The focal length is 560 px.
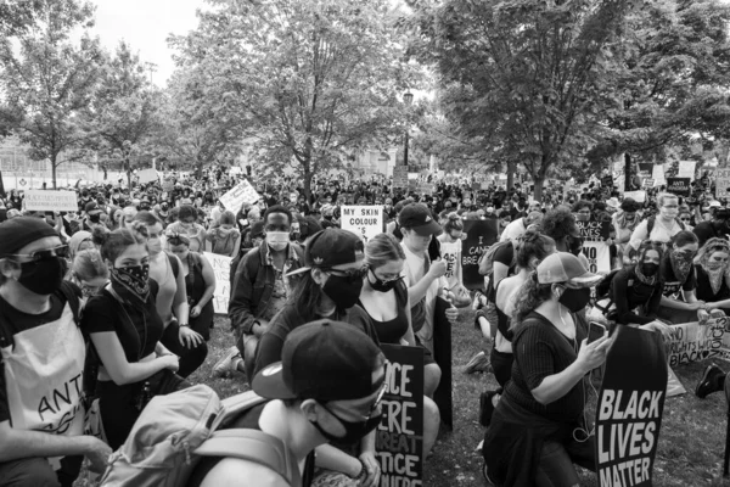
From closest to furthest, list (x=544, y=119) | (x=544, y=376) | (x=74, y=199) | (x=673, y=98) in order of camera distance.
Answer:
(x=544, y=376) < (x=74, y=199) < (x=544, y=119) < (x=673, y=98)

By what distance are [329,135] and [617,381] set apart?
50.5 feet

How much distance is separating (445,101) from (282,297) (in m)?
11.5

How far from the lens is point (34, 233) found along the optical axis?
2635 mm

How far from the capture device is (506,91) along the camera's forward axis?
1391 cm

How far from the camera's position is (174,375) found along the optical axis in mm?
3350

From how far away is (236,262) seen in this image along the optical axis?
19.9ft

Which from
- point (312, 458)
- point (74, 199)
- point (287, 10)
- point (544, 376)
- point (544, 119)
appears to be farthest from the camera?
point (287, 10)

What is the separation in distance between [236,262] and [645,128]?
21.2m

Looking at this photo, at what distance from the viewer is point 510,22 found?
43.4ft

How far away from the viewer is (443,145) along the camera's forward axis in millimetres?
20188

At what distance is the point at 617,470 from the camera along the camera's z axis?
125 inches

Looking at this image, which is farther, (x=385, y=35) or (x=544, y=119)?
(x=385, y=35)

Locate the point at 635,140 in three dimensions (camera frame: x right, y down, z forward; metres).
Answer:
(10.98, -4.17, 22.62)

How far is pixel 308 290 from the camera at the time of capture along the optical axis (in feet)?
9.50

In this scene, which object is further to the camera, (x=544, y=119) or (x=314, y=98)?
(x=314, y=98)

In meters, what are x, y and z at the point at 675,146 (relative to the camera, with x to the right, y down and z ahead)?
(14.22, -4.42, 25.50)

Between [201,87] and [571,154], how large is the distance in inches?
429

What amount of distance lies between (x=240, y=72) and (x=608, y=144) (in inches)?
585

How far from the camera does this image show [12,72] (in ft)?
62.2

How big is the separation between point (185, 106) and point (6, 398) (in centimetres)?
1733

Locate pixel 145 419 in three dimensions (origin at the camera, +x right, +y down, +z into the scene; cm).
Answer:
(-62, 50, 158)
